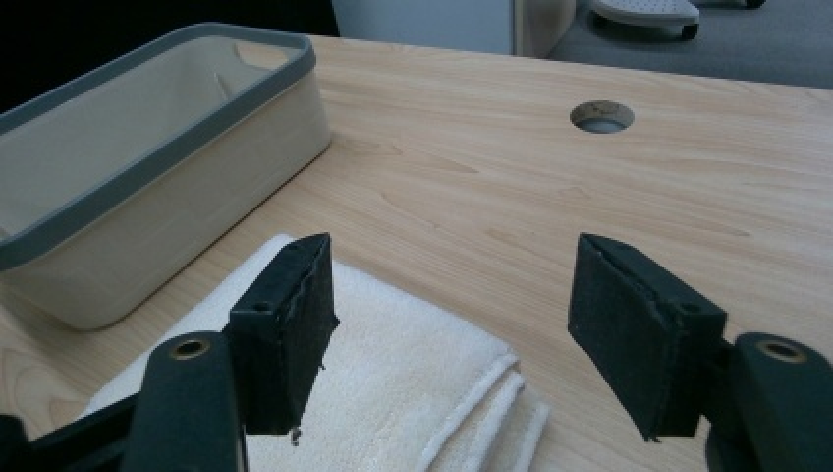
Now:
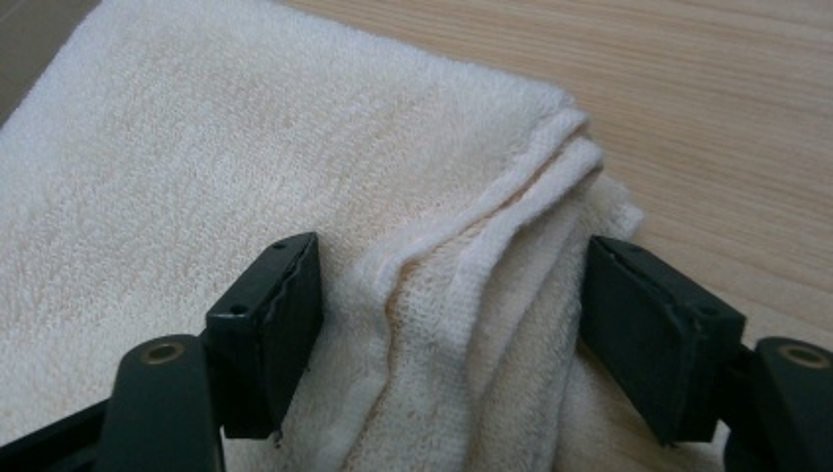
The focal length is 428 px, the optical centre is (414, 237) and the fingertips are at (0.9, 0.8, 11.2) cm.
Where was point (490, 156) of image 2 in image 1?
[475, 367]
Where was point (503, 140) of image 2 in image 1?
[481, 362]
